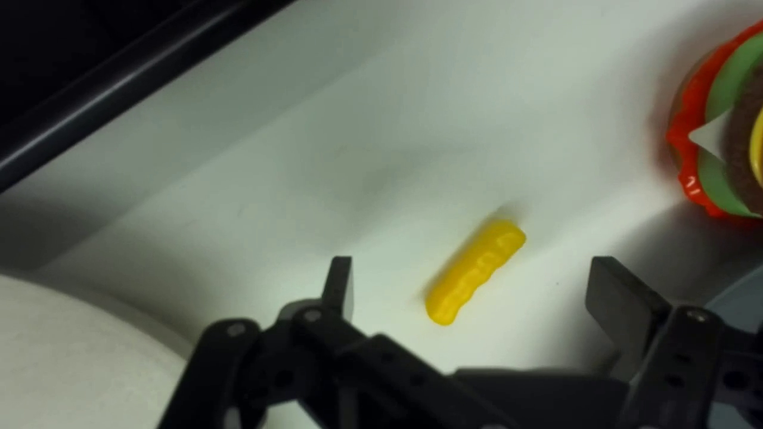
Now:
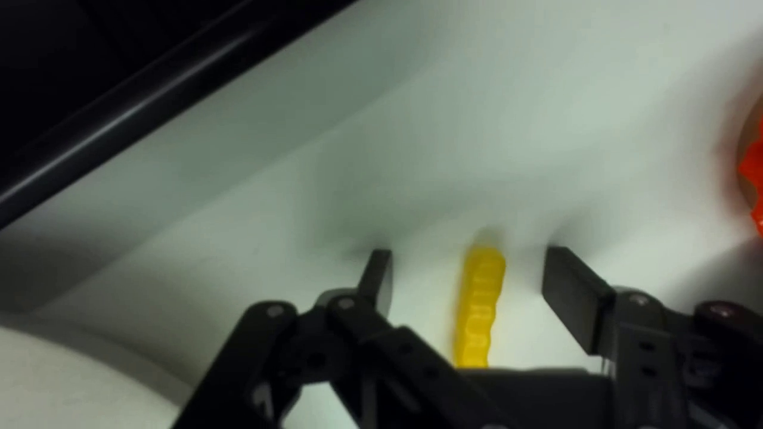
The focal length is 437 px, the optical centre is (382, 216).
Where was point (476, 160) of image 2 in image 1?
[437, 130]
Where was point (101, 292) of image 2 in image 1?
[97, 252]
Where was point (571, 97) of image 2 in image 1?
[522, 73]
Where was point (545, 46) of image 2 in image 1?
[497, 27]
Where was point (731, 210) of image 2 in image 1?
[664, 176]
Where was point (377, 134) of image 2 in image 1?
[348, 106]
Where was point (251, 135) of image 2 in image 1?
[232, 107]
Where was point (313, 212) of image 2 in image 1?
[290, 178]
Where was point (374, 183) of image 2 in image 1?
[345, 151]
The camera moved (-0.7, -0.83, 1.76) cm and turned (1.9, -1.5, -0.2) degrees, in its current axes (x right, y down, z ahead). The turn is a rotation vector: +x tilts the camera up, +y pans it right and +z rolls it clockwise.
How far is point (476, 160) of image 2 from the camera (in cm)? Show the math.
In image 1: (437, 130)
Lens distortion: small
Without the rotation = (437, 130) rotated by (-1.9, 1.5, 0.2) degrees = (449, 145)
Parallax in x = 449 - 476 = -27 px
Pixels from centre = 449 - 382 = 67 px
Depth = (focal length × move right - pixels from centre × move ahead) / parallax = (437 × (-0.7) - 67 × 1.76) / (-27) = (-305.9 - 117.92) / (-27) = -423.82 / (-27) = 15.7 cm
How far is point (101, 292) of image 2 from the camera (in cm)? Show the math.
In image 1: (97, 252)
Lens distortion: small
Without the rotation = (97, 252) rotated by (-1.9, 1.5, 0.2) degrees = (112, 265)
Parallax in y = 265 - 292 = -27 px
Pixels from centre = 265 - 216 = 49 px
Depth = (focal length × move down - pixels from centre × move ahead) / parallax = (437 × (-0.83) - 49 × 1.76) / (-27) = (-362.71 - 86.24) / (-27) = -448.95 / (-27) = 16.6 cm
